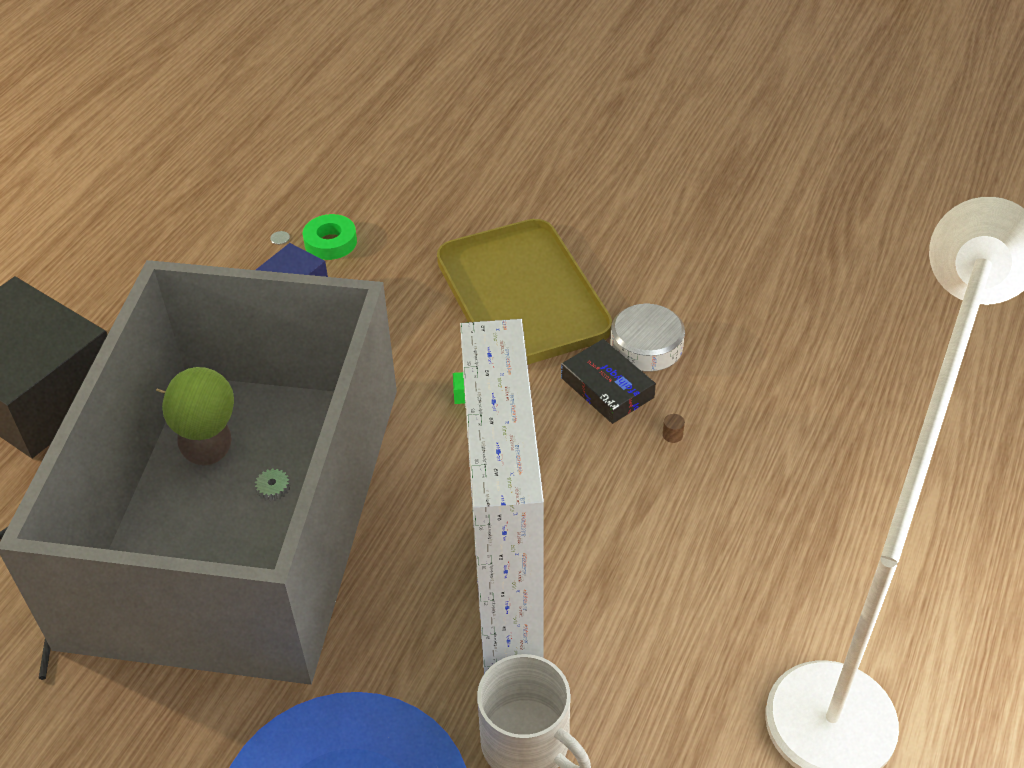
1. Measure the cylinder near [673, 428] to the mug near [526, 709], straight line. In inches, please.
14.3 inches
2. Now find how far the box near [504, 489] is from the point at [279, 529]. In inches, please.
16.6 inches
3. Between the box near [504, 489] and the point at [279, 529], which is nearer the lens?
The box near [504, 489]
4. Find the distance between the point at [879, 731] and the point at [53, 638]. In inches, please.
30.5 inches
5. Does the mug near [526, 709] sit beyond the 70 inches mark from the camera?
No
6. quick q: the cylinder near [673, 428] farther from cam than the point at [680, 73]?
No
